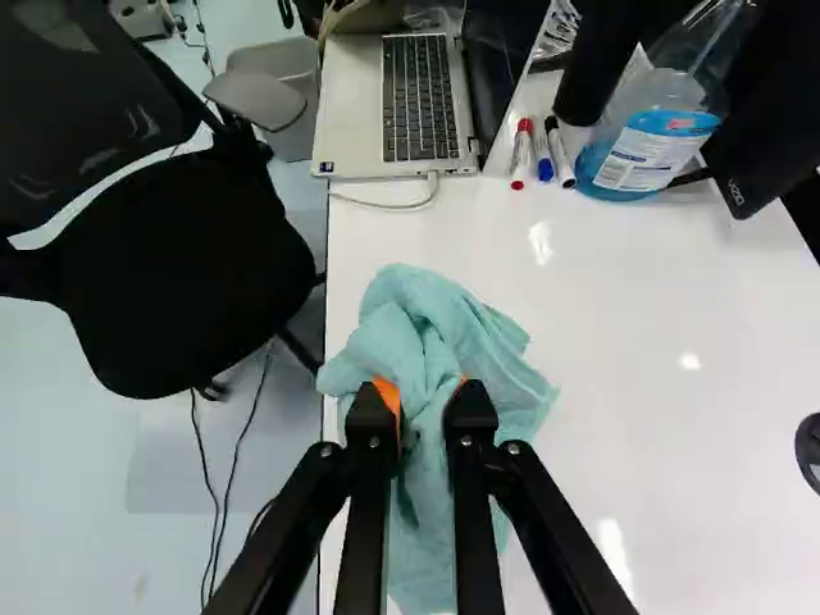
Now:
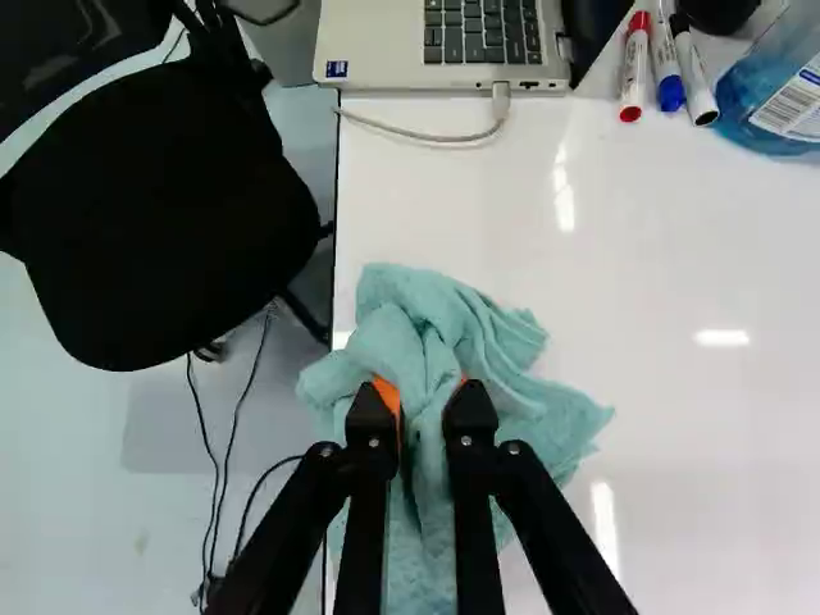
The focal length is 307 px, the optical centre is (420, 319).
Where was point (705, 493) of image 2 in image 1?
[577, 421]
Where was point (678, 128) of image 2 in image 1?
[551, 191]
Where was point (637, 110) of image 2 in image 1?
[520, 182]
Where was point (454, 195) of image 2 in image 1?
[405, 241]
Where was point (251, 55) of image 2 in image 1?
[258, 138]
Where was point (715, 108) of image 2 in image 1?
[573, 176]
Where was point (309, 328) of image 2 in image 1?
[304, 363]
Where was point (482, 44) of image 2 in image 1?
[420, 147]
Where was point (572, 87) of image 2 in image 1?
[479, 170]
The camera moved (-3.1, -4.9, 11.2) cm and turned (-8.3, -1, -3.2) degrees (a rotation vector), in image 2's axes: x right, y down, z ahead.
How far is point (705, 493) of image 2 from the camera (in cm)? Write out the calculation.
Same point in image 1: (577, 421)
Lens distortion: too large to triangulate
Depth by eye ≈ 19.4 cm
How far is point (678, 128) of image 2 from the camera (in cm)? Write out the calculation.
Same point in image 1: (551, 191)
Lens distortion: small
Corrected for the turn = (551, 191) rotated by (8.3, 1, 3.2) degrees = (576, 142)
Parallax in x = 576 - 678 = -102 px
Pixels from centre = 576 - 420 = 156 px
Depth = (focal length · move right - pixels from centre · move ahead) / parallax = (307 · (-3.1) - 156 · 11.2) / (-102) = (-951.7 - 1747.2) / (-102) = -2698.9 / (-102) = 26.5 cm
